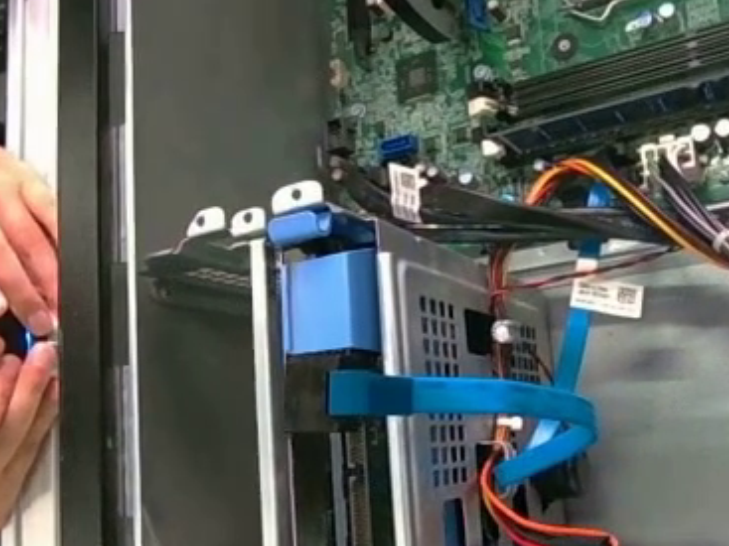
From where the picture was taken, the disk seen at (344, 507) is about 21.2cm away.
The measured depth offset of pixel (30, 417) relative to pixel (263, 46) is 11.8cm.
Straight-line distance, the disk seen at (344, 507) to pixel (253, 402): 11.5cm.
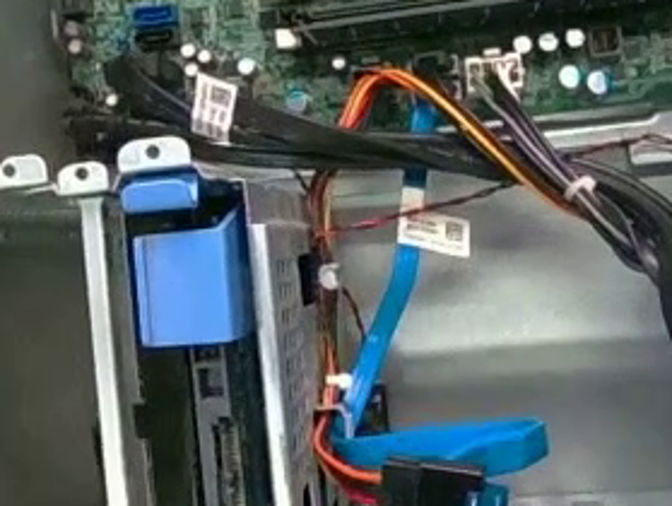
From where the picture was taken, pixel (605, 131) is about 35.5cm away.
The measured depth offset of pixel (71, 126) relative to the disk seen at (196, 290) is 10.8cm.
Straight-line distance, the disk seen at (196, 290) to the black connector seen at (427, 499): 7.2cm.
